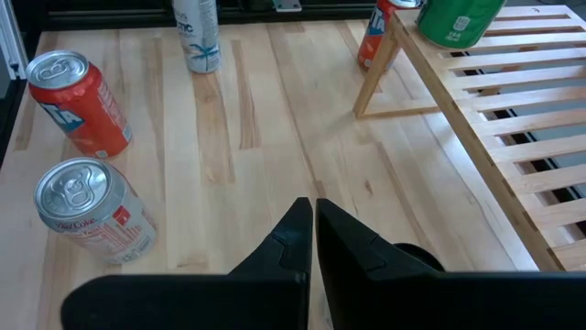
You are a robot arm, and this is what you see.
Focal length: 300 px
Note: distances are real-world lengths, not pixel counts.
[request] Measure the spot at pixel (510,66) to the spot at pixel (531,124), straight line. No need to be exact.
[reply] 84 mm
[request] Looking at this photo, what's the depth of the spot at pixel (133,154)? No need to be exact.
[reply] 390 mm
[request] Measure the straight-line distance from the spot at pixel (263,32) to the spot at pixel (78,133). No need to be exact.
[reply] 359 mm
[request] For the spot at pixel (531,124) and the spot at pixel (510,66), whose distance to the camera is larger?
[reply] the spot at pixel (510,66)
